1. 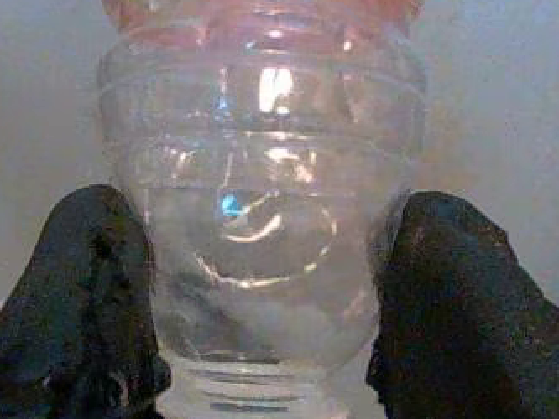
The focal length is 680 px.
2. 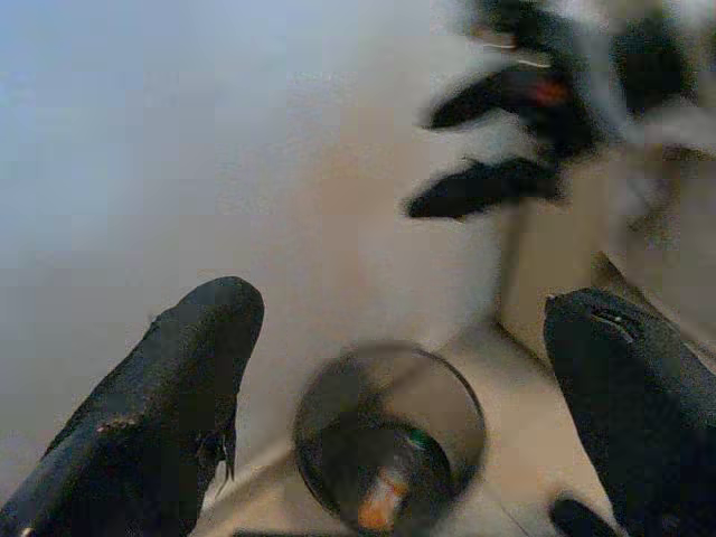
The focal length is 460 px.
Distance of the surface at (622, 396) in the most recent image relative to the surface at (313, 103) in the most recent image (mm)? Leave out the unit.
418
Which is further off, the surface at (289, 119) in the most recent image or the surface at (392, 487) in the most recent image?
surface at (392, 487) in the most recent image
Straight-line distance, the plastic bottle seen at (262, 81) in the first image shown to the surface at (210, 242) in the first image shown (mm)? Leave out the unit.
22
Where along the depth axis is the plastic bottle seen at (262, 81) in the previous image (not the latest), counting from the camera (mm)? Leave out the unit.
88
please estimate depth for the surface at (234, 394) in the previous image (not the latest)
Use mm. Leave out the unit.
94
